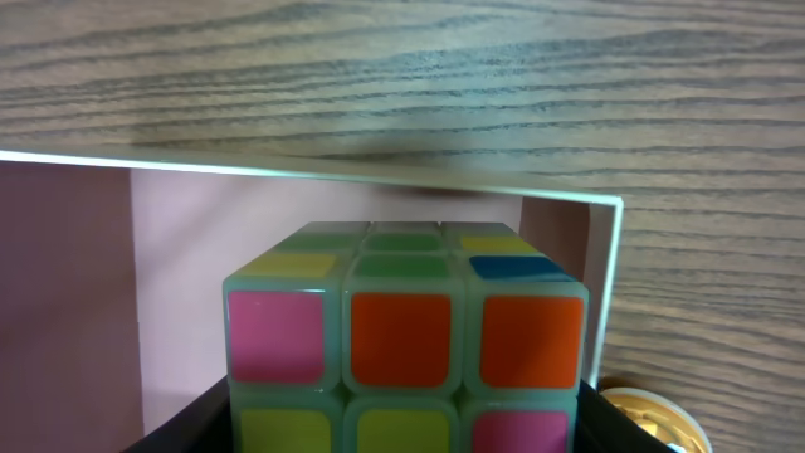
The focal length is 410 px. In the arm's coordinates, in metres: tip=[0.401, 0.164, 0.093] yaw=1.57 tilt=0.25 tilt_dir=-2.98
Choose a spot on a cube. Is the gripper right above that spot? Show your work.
Cube: at (404, 288)
Where the gripper would land: (408, 261)
Error right in the image ≈ 0.002 m
Error up in the image ≈ 0.031 m, after correcting for the viewing angle (in raw pixels, the point is below the landing spot)
Image right, in the arm's axes = (cos(yaw), sin(yaw)) = (cos(1.57), sin(1.57)) = (0.001, 1.000)
Image up, in the arm's axes = (-sin(yaw), cos(yaw)) = (-1.000, 0.001)
Move = error right * image right + error up * image up = 0.002 * (0.001, 1.000) + 0.031 * (-1.000, 0.001) = (-0.031, 0.002) m
New position = tip + move = (0.401, 0.164) + (-0.031, 0.002) = (0.370, 0.166) m
Distance to move = sqrt((-0.031)^2 + 0.002^2) = 0.031 m
Lined up (within 0.02 m)? 0.031 >= 0.02, so no
